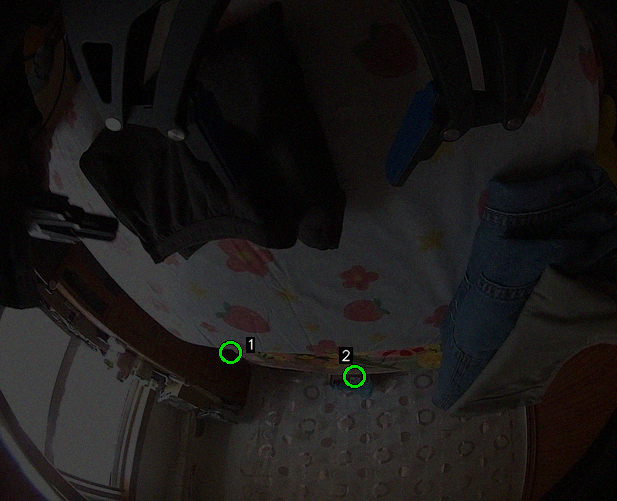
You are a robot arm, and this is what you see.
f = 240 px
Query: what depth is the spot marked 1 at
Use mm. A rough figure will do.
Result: 1819
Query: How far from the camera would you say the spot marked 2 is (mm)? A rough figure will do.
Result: 1560
